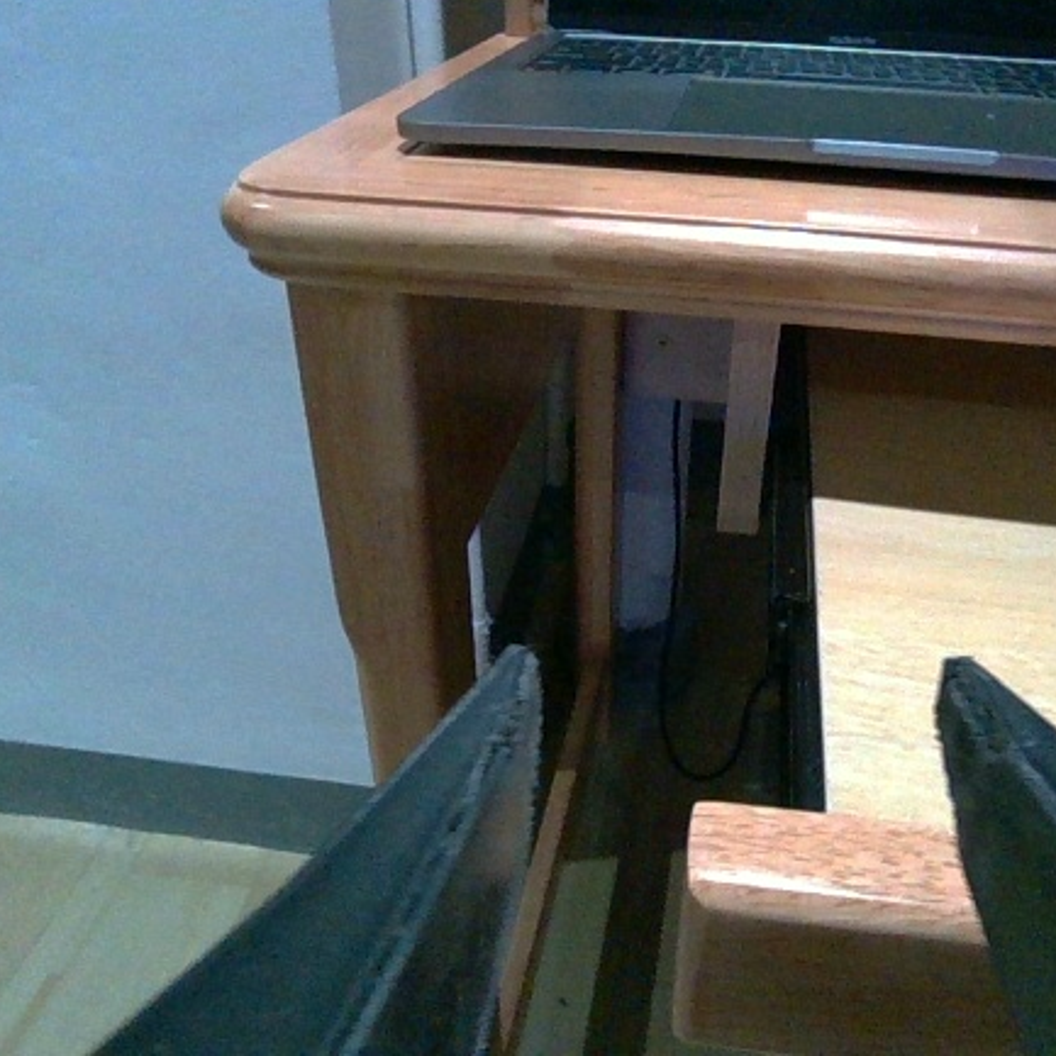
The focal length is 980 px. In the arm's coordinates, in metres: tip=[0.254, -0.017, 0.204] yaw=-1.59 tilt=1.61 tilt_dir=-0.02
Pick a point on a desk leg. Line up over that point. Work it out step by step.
Desk leg: pixel (371, 520)
Going straight down, the gripper lands: below the image
Error right in the image ≈ -0.099 m
Error up in the image ≈ 0.211 m
Image right, in the arm's axes = (cos(yaw), sin(yaw)) = (cos(-1.59), sin(-1.59)) = (-0.019, -1.000)
Image up, in the arm's axes = (-sin(yaw), cos(yaw)) = (1.000, -0.019)
Move = error right × image right + error up × image up = -0.099 × (-0.019, -1.000) + 0.211 × (1.000, -0.019) = (0.213, 0.095) m
Goal = tip + move = (0.254, -0.017) + (0.213, 0.095) = (0.467, 0.078) m
Length of the move = √(0.213² + 0.095²) = 0.233 m
Lined up before the move (within 0.02 m)? 0.233 ≥ 0.02, so no
